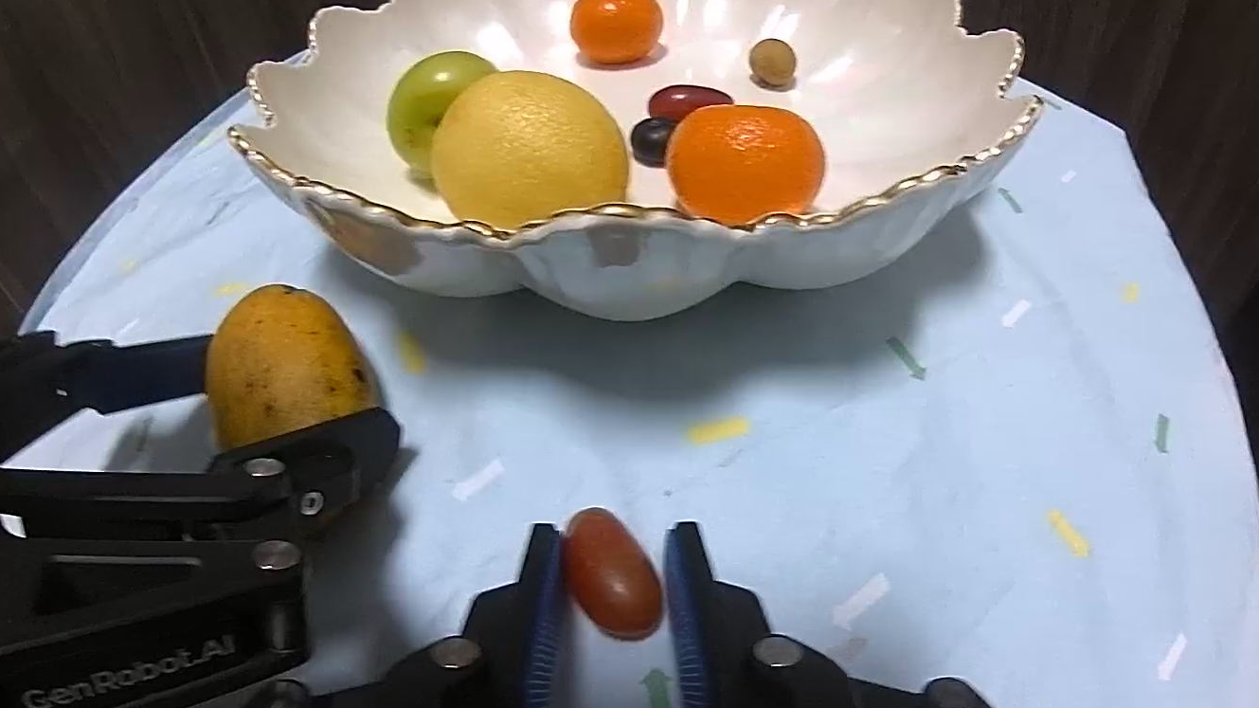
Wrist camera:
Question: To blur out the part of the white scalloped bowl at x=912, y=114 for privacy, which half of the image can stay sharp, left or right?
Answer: left

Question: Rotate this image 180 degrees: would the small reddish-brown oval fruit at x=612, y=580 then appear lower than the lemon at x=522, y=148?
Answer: no

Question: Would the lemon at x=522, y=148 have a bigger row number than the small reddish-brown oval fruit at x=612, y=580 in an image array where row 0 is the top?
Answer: no

